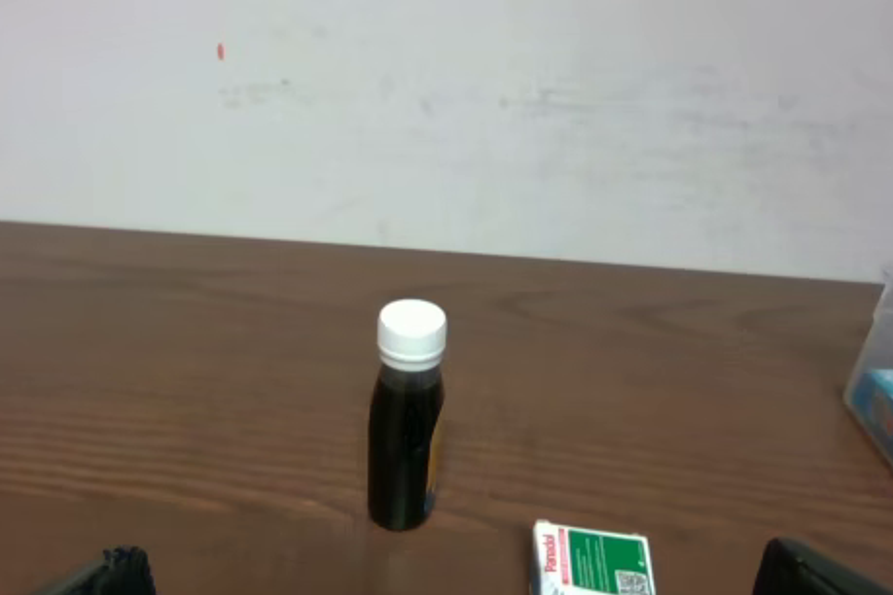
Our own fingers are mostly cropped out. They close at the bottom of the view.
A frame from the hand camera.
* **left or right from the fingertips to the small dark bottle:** left
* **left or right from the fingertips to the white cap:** left
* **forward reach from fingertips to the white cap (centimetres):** 17.9
